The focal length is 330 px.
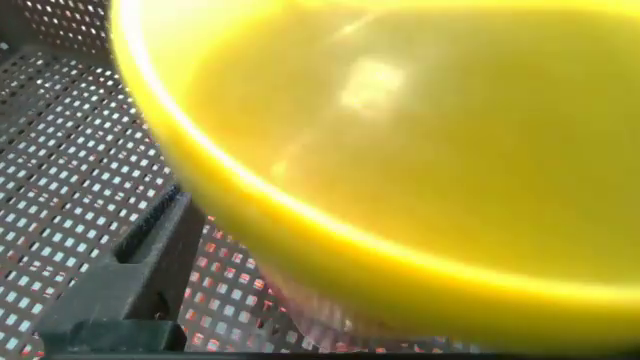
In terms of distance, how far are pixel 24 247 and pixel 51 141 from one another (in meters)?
0.091

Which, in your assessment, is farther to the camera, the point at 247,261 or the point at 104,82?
the point at 104,82

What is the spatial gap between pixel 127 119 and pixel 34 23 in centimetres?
13.4

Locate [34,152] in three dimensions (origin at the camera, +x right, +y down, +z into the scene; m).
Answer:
(-0.228, -0.025, 0.260)

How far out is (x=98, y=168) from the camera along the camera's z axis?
0.833 ft

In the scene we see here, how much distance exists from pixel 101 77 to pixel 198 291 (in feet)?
0.744

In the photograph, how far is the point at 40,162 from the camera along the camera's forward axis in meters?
0.256

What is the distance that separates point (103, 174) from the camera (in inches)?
9.94

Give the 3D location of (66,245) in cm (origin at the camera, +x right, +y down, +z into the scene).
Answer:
(-17.7, 4.3, 22.6)

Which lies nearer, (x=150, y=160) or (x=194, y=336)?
(x=194, y=336)

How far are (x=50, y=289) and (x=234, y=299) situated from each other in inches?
4.83

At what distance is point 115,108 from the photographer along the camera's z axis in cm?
28.2

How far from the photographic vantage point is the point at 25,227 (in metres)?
0.232

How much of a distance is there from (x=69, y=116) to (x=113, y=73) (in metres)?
0.056

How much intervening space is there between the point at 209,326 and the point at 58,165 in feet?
0.589

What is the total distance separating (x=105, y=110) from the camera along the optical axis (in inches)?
11.07

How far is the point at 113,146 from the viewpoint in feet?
0.863

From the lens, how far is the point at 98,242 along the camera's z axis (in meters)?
0.228

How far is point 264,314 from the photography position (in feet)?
0.671

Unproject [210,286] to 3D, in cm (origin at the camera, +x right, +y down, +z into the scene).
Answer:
(-7.1, 6.7, 21.3)

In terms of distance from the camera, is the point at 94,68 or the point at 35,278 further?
the point at 94,68
